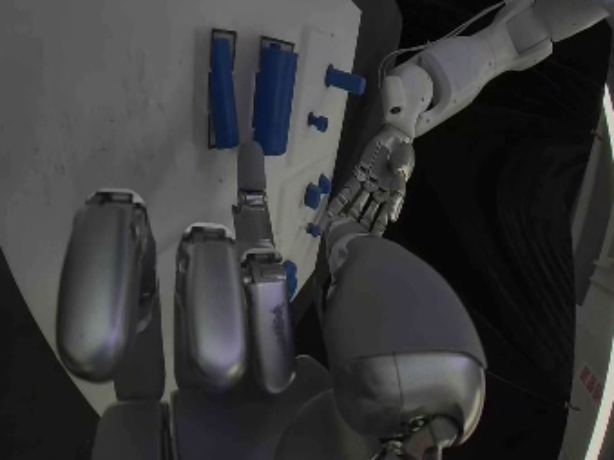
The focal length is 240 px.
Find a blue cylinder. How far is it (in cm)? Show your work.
Pixel: (274, 82)
Edges: (253, 98), (291, 103)
Apparent span = √((291 - 253)² + (103 - 98)²) = 38 px
Actual span ≈ 2.6 cm
Depth = focal length · actual span / apparent span = 240 · 2.6 / 38 = 16.4 cm
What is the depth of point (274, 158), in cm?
22.5
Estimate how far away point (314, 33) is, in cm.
21.1
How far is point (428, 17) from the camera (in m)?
1.075
